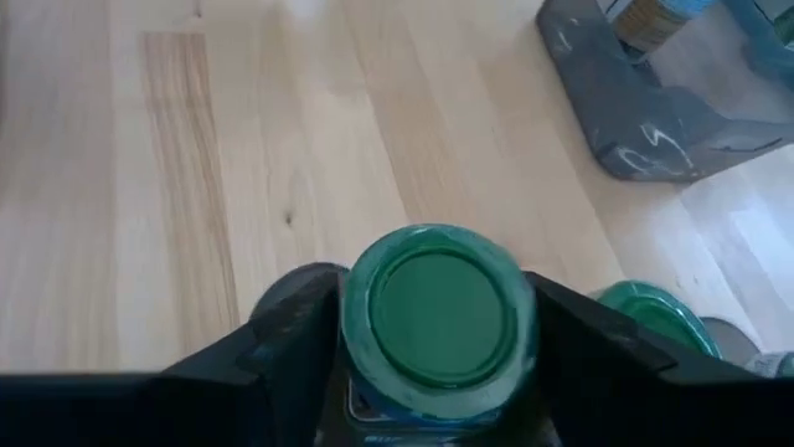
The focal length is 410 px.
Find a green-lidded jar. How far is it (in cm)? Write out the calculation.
Location: (439, 324)
Edges: (341, 325), (536, 325)
Apparent span = 536 − 341 = 195 px
Actual span ≈ 4.0 cm
Depth = focal length × actual span ÷ apparent span = 410 × 4.0 ÷ 195 = 8.4 cm
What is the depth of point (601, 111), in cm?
29.3
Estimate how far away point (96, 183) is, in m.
0.18
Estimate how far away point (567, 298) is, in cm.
8.6
